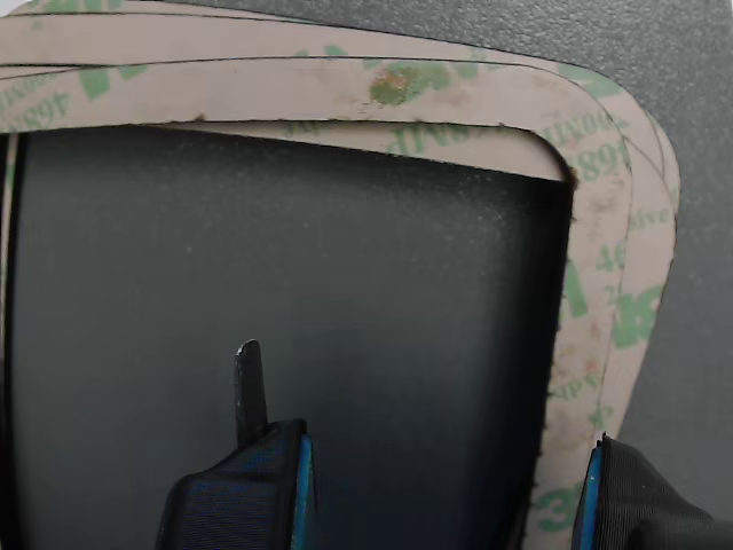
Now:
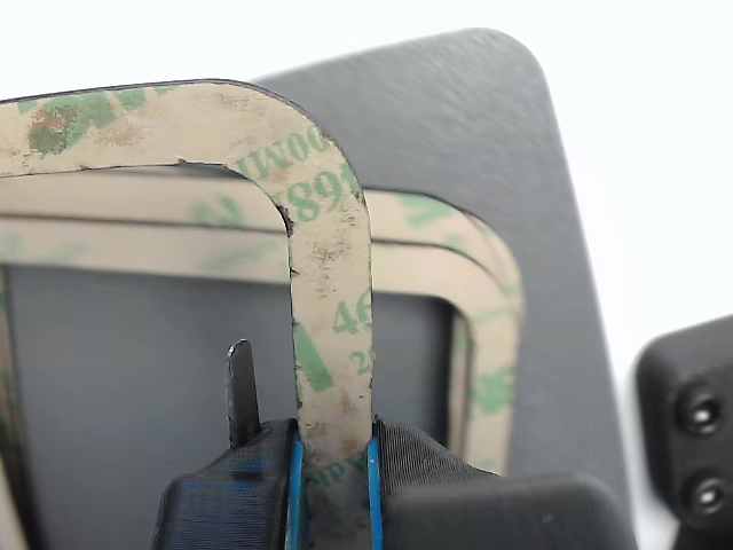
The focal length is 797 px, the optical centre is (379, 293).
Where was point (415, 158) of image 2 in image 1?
[572, 36]
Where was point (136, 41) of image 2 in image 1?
out of view
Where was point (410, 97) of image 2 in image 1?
out of view
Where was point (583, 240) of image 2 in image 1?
out of view
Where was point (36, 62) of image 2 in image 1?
out of view
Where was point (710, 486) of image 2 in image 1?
out of view
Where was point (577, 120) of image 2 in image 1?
out of view
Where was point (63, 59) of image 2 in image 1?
out of view
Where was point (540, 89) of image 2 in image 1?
out of view
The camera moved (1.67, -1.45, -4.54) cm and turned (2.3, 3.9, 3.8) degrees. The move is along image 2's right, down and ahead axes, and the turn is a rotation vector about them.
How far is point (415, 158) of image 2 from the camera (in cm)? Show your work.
Same point in image 1: (572, 36)
Lens distortion: too large to triangulate
Depth ≈ 19.9 cm
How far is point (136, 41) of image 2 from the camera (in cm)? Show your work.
Same point in image 1: out of view, so can't triangulate
Depth ≈ 18.5 cm
